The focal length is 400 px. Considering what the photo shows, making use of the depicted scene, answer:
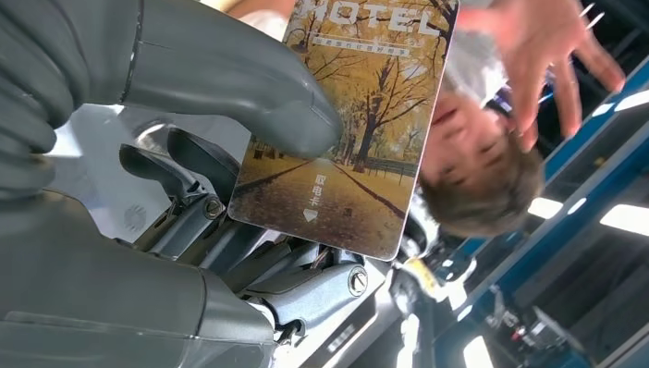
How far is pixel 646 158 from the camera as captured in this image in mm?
3119

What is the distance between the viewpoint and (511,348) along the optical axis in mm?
2018

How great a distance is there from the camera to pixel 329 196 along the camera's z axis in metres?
0.124

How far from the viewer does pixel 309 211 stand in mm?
126
